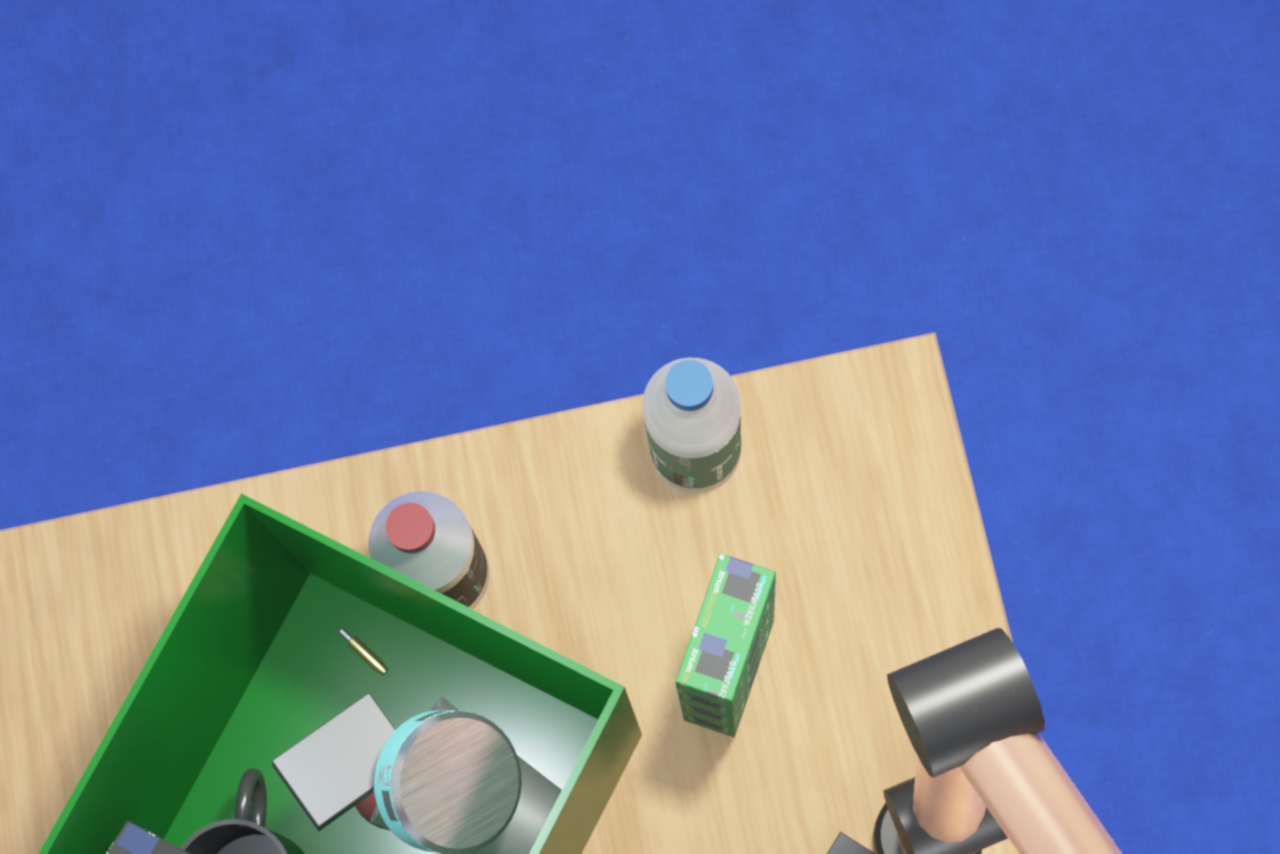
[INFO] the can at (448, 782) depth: 1.40 m
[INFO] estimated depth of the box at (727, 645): 1.43 m
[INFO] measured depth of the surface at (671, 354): 2.51 m
